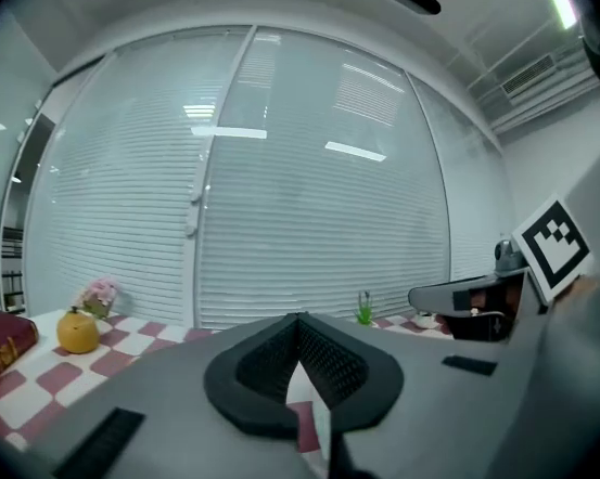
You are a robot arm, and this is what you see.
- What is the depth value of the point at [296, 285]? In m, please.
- roughly 0.500 metres
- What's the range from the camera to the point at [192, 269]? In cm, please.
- roughly 39.9 centimetres
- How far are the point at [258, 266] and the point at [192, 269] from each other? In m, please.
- roughly 0.189 metres
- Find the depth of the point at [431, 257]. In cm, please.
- roughly 64.3 centimetres
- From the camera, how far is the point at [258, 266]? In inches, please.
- roughly 18.8 inches
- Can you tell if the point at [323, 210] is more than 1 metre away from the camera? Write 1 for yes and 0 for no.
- 0
